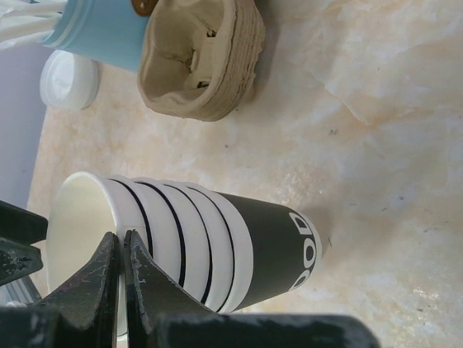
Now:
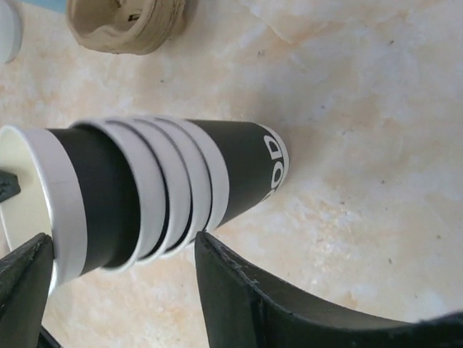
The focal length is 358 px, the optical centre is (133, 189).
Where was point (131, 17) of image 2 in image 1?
[200, 84]
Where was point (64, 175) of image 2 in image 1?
hidden
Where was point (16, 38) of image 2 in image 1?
[93, 88]
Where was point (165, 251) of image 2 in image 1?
hidden
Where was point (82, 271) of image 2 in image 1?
moved
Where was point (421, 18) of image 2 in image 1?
out of view
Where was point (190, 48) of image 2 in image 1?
[258, 117]
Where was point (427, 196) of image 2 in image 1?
out of view
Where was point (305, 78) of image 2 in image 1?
[382, 164]
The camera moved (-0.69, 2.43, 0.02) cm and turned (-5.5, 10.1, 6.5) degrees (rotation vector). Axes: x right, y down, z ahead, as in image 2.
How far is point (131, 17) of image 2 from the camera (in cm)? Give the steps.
Same point in image 1: (200, 84)
Lens distortion: small
With the camera's turn undone = (200, 84) rotated by (5.5, -10.1, -6.5) degrees = (123, 44)
Parallax in y = 44 - 17 = 27 px
Pixels from centre = 44 - 189 = -145 px
Depth = (focal length * move down - pixels from centre * move ahead) / parallax = (358 * 2.43 - (-145) * 0.02) / 27 = (869.94 - (-2.9)) / 27 = 872.84 / 27 = 32.3 cm
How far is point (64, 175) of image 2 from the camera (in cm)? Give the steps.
Same point in image 1: hidden, so can't triangulate
Estimated depth: about 15.0 cm
